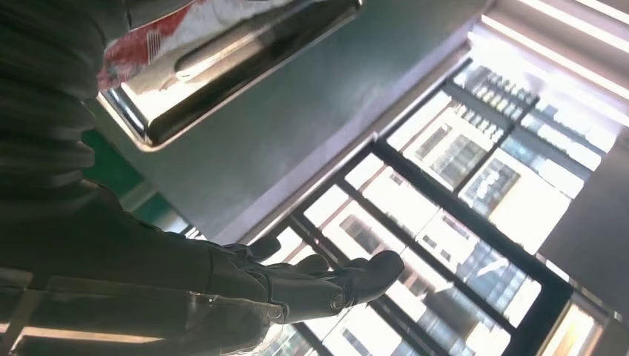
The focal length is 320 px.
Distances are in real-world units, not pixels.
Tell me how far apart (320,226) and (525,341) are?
5.618 feet

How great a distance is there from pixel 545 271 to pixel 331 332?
170.8 cm

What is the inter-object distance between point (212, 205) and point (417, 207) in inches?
97.05

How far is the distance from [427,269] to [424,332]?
1.559 ft

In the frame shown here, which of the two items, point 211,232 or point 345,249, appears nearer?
point 211,232

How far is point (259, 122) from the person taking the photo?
542 mm

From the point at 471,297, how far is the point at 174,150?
2.615 m

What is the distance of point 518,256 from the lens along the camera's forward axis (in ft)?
8.230

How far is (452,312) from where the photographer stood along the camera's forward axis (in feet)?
7.861

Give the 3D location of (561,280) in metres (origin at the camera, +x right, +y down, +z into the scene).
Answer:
(1.895, 0.752, 2.411)

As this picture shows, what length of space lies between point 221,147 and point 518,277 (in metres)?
2.742

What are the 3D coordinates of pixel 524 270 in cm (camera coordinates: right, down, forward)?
(166.0, 69.5, 249.4)

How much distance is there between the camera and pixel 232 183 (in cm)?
60.2

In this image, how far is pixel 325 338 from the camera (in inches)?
92.12

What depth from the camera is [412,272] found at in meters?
2.566

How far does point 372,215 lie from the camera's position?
2.801 metres

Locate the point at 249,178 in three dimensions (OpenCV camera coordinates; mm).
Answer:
(-126, -8, 631)

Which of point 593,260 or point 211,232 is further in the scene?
point 593,260

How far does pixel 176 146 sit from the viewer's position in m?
0.444

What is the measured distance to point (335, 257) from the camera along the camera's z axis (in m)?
2.657
